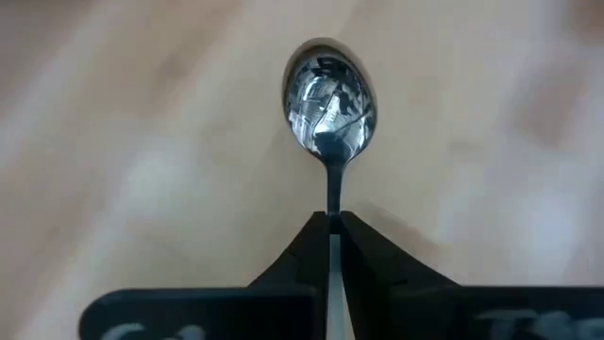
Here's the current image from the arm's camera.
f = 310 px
* **sensor-to-spoon at 329,94 distance (centimeters):** 11.3
* **estimated 3D distance, point 346,209 to the spoon at 329,94 (centimeters):** 4.9
* **distance camera to point 561,59 (centimeters):** 16.4
* **true distance point 561,59 to point 276,90 (centimeters):** 15.7
* **camera range to point 529,159 (centimeters):** 15.4
* **camera-to-point 346,209 distance (centimeters):** 13.2
